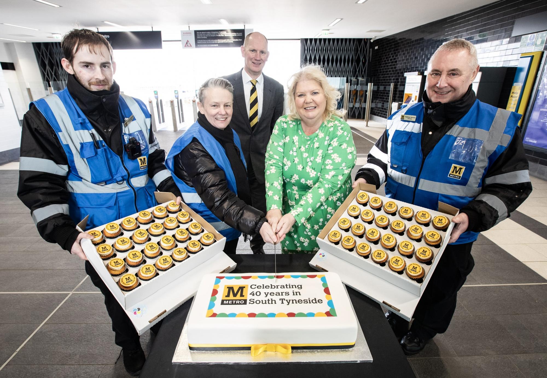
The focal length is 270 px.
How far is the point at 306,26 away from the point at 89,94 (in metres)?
8.58

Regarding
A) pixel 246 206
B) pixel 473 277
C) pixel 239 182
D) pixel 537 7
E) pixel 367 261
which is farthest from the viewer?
pixel 537 7

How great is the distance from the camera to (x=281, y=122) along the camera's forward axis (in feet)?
5.10

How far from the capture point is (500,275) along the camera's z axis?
232 cm

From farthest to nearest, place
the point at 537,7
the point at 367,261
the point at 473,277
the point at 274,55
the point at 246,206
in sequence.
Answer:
1. the point at 274,55
2. the point at 537,7
3. the point at 473,277
4. the point at 246,206
5. the point at 367,261

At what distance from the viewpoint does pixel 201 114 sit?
4.78 ft

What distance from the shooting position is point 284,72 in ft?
37.8

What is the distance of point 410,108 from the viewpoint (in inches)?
56.8

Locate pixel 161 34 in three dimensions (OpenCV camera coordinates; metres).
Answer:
(-3.56, -4.92, 8.73)

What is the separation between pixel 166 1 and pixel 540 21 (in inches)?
257

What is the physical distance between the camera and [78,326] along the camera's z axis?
6.06ft

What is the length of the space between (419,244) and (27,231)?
4.01m

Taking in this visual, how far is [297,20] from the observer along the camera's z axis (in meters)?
7.39

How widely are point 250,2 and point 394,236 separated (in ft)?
20.1

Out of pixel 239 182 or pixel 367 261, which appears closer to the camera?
pixel 367 261

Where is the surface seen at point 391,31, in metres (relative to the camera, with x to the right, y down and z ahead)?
(3.82, -5.11, 8.90)

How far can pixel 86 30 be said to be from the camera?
46.6 inches

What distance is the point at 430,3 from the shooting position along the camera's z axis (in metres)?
5.58

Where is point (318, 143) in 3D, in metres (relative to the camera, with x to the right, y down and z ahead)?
(0.23, -0.24, 1.43)

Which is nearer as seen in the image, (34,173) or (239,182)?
(34,173)

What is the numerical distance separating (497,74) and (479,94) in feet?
1.41

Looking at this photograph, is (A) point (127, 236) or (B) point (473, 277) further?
(B) point (473, 277)

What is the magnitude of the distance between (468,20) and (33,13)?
9948 mm
